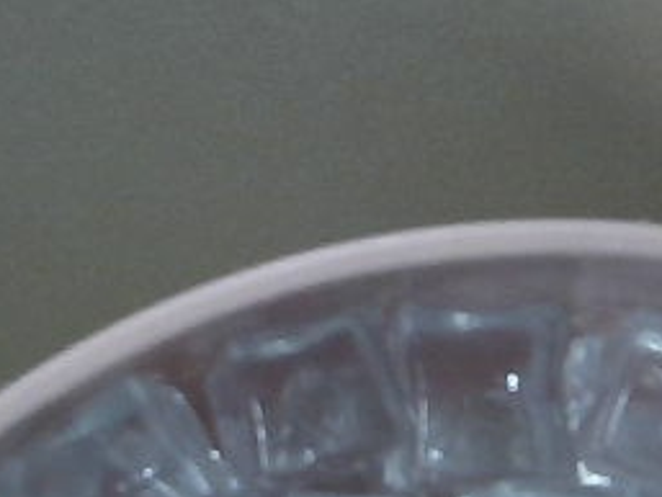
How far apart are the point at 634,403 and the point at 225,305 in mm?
74

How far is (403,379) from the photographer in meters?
0.173

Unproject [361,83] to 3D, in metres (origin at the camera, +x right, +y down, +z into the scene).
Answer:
(0.005, -0.030, 0.214)

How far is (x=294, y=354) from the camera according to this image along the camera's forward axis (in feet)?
0.570

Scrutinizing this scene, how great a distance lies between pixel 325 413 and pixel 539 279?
0.127 ft

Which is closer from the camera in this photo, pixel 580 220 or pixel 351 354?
pixel 351 354

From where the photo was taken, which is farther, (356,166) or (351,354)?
(356,166)

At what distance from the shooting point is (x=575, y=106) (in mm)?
218

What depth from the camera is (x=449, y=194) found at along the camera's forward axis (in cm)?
21.6

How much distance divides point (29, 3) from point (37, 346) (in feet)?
0.200

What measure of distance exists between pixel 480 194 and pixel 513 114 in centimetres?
1.6

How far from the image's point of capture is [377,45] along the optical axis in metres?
0.215

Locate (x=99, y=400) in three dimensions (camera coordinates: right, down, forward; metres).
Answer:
(-0.034, 0.022, 0.173)

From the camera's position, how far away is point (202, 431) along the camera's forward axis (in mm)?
171

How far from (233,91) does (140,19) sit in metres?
0.021

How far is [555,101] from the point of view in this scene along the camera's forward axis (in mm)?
218

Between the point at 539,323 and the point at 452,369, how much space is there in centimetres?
1.5

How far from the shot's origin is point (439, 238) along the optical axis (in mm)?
215

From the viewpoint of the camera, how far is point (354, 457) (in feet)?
0.563

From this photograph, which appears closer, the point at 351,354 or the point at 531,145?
the point at 351,354

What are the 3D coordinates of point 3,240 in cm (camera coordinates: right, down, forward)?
(-5.8, -0.1, 21.0)
